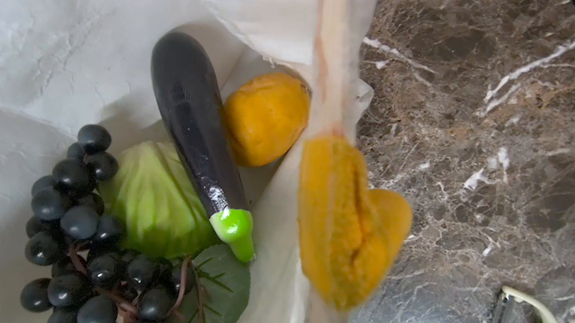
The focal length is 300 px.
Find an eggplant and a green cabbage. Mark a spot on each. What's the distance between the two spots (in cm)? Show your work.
Eggplant: at (182, 68), depth ≈ 20.3 cm
Green cabbage: at (149, 194), depth ≈ 19.9 cm
Offset across the image ≈ 8.3 cm
Depth offset = 20.3 − 19.9 = 0.4 cm
Total distance = √(offset across the image² + depth offset²) = √(8.3² + 0.4²) = 8.3 cm
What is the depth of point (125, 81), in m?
0.219
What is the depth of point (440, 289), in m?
0.257
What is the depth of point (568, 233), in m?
0.244
